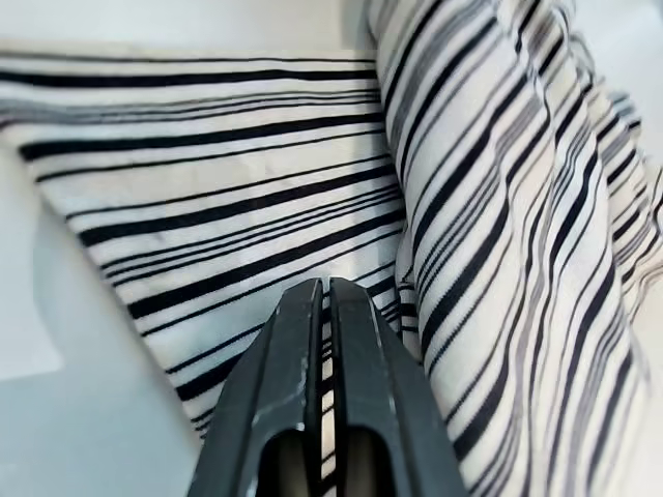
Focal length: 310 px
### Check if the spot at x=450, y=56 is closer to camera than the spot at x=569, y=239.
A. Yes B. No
A

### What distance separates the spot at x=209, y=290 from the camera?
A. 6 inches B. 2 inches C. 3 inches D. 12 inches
C

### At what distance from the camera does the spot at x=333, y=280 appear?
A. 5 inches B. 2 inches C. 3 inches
C

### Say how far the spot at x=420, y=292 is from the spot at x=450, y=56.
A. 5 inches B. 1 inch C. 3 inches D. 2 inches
C

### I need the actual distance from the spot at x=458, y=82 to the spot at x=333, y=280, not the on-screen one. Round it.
3 inches

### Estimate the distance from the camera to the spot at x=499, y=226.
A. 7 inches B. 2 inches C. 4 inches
C

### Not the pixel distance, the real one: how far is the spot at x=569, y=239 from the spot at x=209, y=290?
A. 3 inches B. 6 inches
B

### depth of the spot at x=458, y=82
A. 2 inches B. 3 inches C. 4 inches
C

